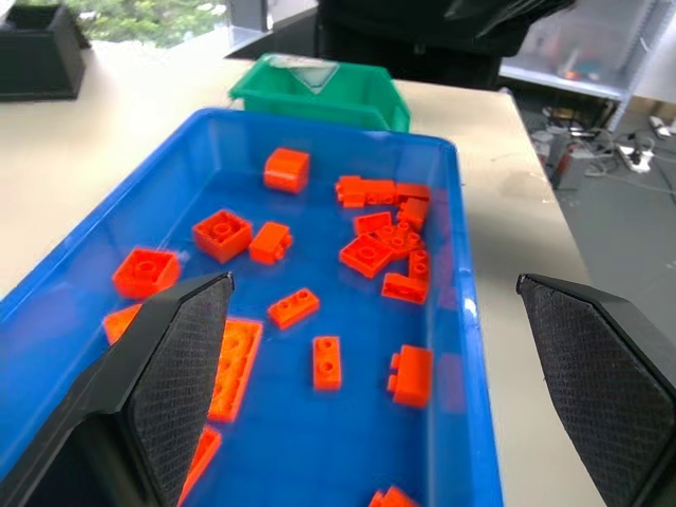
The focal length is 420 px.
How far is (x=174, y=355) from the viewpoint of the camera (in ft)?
0.227

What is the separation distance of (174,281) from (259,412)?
0.110 metres

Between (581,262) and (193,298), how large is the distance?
36.2 cm

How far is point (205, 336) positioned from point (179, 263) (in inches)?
8.26

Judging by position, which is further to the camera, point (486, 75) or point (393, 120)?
point (486, 75)

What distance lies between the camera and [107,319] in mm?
240

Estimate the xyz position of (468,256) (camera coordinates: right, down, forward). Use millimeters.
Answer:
(78, -1, 247)

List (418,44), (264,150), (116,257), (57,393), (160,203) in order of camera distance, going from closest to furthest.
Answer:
(57,393)
(116,257)
(160,203)
(264,150)
(418,44)

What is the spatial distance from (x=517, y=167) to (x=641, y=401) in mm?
464

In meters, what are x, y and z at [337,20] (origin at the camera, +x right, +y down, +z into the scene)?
(0.002, -0.449, 0.776)

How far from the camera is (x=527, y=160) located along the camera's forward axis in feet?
1.632

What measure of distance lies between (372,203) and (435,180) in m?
0.058

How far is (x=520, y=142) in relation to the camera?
0.533 metres

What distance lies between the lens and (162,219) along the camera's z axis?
309 millimetres

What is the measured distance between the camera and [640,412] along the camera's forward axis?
0.202ft

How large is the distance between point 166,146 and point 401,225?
0.192m

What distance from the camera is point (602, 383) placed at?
0.070m

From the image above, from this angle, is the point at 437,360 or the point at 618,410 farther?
the point at 437,360

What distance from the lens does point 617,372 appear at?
0.066m

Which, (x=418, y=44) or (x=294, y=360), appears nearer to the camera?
(x=294, y=360)

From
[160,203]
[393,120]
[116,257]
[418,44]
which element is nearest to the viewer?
[116,257]

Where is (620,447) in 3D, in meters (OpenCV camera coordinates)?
(0.046, 0.030, 0.066)

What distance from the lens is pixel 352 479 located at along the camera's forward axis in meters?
0.201
